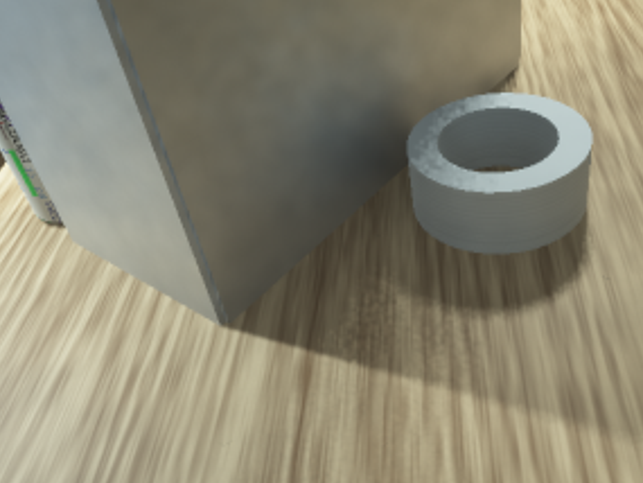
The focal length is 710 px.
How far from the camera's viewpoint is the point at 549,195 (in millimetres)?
420

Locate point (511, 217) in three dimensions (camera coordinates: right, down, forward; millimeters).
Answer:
(113, -14, 426)

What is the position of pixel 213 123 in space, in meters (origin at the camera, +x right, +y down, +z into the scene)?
(-0.057, -0.062, 0.376)

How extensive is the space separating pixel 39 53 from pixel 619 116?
1.330 ft

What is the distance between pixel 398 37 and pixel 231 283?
198 millimetres

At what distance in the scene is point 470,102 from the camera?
0.496 metres

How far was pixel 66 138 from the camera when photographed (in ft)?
1.388

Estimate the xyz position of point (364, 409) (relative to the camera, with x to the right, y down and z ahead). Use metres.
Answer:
(0.023, 0.088, 0.373)

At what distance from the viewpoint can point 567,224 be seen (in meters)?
0.444

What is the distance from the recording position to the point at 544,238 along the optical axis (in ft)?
1.443

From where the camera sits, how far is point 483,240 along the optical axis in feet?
1.446

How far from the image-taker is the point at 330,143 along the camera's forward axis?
1.500ft

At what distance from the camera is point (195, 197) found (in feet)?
1.258

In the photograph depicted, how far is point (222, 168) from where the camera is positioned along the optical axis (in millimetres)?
392
